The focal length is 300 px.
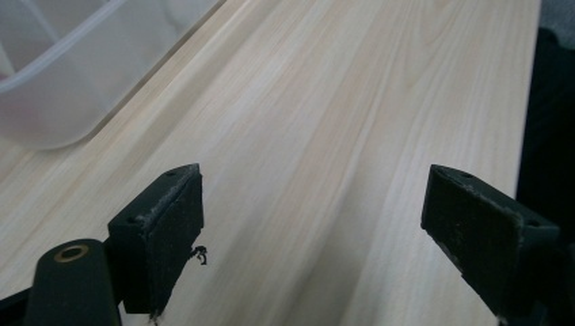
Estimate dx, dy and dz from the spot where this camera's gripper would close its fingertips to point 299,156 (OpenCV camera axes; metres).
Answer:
(-0.004, -0.011, 0.035)

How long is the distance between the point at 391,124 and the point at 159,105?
0.12m

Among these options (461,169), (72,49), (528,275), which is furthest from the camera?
(461,169)

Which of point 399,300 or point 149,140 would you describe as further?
point 149,140

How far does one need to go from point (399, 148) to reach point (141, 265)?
0.432ft

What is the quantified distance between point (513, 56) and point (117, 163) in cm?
24.5

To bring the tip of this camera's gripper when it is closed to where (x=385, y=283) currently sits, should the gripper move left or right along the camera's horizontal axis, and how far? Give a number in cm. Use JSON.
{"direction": "right", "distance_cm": 3.3}

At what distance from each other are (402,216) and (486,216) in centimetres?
7.0

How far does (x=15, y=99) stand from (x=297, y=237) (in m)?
0.11

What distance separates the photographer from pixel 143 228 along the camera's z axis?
6.2 cm

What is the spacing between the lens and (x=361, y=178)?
146 mm

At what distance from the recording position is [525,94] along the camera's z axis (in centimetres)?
17.7

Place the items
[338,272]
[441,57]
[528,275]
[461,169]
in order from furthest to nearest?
[441,57] > [461,169] > [338,272] > [528,275]

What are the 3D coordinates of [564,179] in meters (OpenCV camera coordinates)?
(0.214, 0.013, 0.226)

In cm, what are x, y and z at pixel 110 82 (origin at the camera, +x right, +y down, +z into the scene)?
(-8.0, -3.7, 13.3)

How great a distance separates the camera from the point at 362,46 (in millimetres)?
184

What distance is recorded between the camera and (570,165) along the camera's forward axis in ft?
0.75

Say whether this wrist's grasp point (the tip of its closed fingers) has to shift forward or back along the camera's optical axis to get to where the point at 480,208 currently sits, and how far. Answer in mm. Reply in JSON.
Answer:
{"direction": "back", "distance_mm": 41}

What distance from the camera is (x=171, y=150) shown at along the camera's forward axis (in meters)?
0.14

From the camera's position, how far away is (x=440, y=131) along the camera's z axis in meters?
0.16

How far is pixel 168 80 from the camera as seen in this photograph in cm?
16.2

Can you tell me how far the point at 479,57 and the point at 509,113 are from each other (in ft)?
0.14

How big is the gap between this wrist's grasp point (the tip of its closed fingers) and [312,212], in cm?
2.8

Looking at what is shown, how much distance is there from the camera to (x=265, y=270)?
124mm

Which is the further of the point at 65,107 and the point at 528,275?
the point at 65,107

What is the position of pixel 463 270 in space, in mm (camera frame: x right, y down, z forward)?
(47, 29, 78)

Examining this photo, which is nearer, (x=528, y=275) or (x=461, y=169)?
(x=528, y=275)
